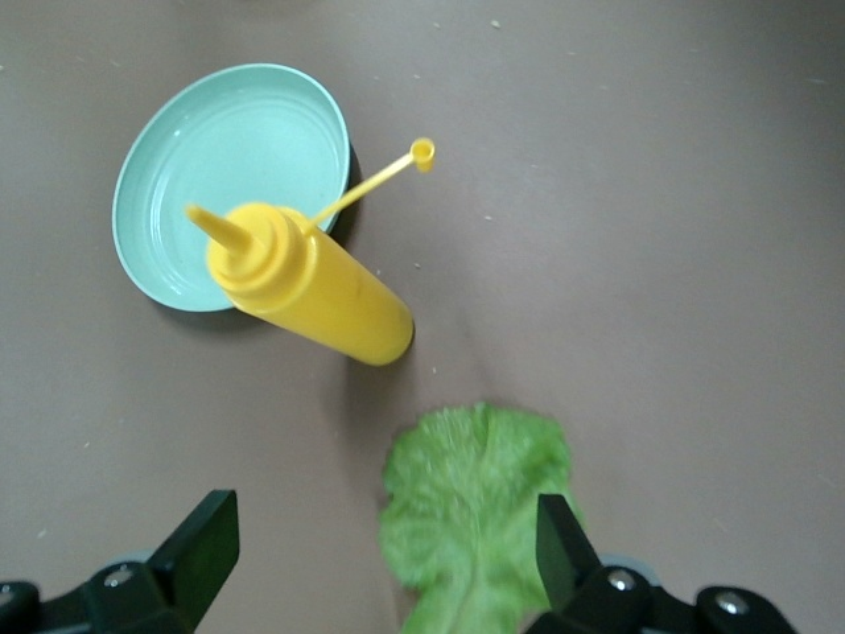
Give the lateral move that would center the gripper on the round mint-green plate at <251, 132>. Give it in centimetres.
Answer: 12.3 cm left
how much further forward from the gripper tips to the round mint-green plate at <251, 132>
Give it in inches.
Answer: 10.2 in
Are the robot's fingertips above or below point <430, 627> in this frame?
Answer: above
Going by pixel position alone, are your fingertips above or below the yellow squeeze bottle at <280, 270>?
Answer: below
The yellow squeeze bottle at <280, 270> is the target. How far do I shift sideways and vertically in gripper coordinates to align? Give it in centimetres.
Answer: 4.2 cm left and 7.5 cm up
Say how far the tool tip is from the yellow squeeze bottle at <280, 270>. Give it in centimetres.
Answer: 9.2 cm
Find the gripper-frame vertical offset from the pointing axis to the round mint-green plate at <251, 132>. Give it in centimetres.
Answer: 17.8 cm up
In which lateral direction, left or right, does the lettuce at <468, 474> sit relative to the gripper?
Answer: right
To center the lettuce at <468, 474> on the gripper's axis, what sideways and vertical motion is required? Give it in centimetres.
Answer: 3.4 cm right and 3.6 cm down
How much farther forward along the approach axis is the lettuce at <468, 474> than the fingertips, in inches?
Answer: 4.1 in
